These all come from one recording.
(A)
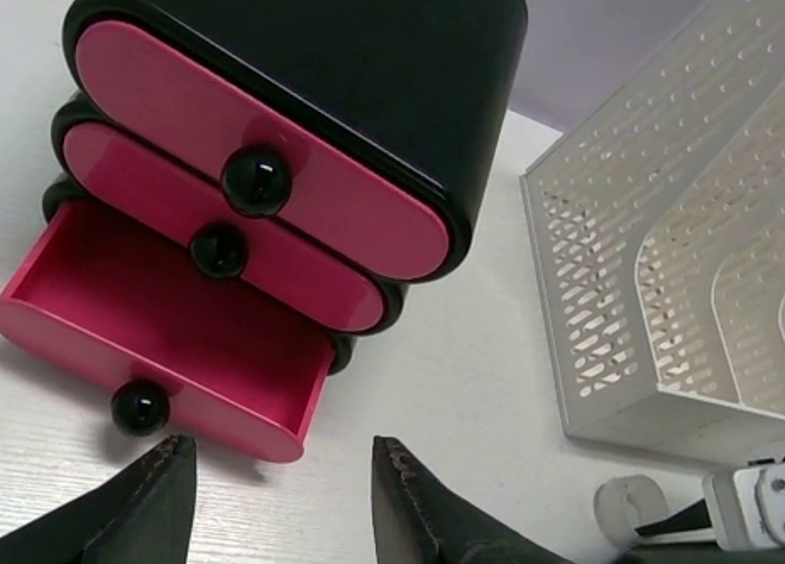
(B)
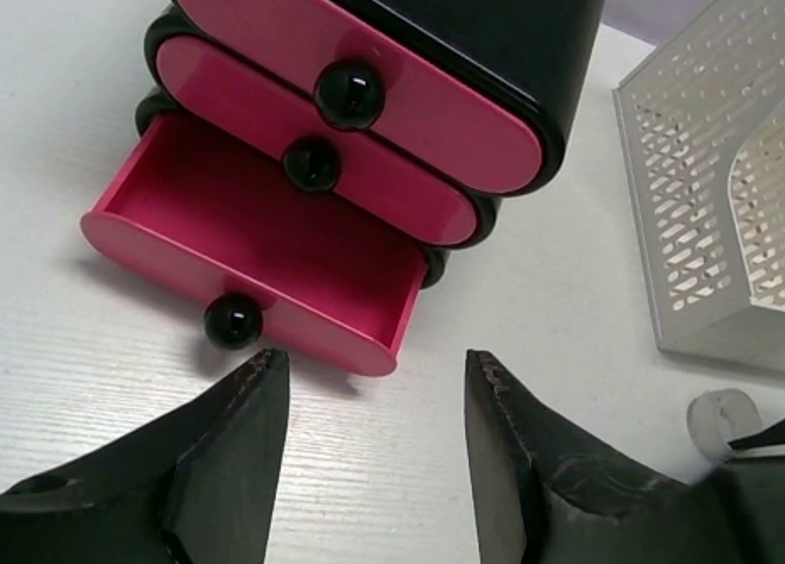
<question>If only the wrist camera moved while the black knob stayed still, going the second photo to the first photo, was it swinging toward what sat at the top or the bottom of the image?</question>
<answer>the top</answer>
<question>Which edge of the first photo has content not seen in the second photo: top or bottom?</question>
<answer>top</answer>
